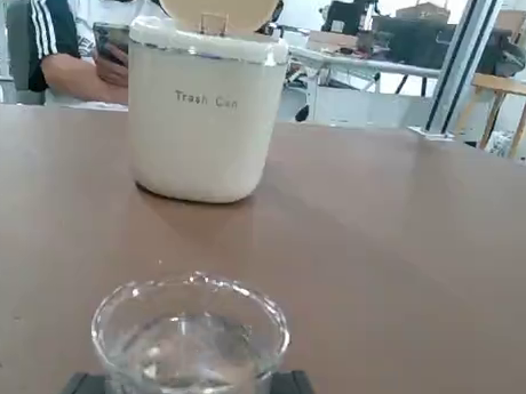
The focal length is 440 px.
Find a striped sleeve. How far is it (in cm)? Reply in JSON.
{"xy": [53, 34], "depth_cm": 105.8}
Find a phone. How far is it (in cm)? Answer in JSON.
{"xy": [114, 34], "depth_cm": 93.9}
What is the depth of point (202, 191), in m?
0.38
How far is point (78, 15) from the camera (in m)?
1.10
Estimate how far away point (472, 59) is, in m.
0.74
